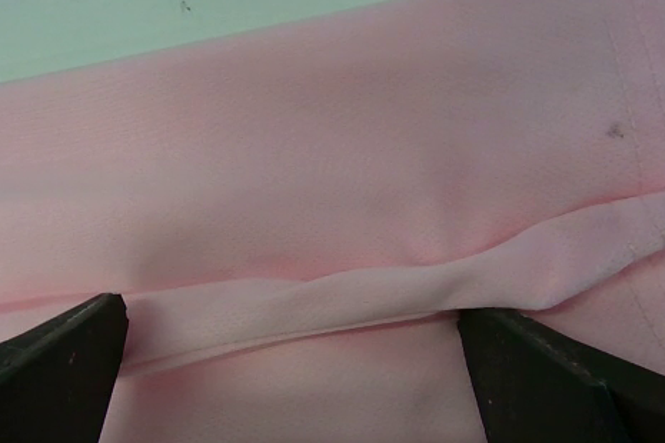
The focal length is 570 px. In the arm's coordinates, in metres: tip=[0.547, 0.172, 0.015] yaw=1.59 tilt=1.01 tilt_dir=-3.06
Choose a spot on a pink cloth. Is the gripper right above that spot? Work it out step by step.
Pink cloth: at (286, 189)
Going straight down, the gripper lands at: (289, 307)
Offset right in the picture ≈ 0.001 m
Offset up in the picture ≈ 0.031 m
Picture right, in the arm's axes = (cos(yaw), sin(yaw)) = (cos(1.59), sin(1.59)) = (-0.019, 1.000)
Picture up, in the arm's axes = (-sin(yaw), cos(yaw)) = (-1.000, -0.019)
Move = offset right × picture right + offset up × picture up = 0.001 × (-0.019, 1.000) + 0.031 × (-1.000, -0.019) = (-0.031, 0.000) m
Goal = tip + move = (0.547, 0.172) + (-0.031, 0.000) = (0.516, 0.172) m
Length of the move = √((-0.031)² + 0.000²) = 0.031 m
Lined up (within 0.02 m)? 0.031 ≥ 0.02, so no
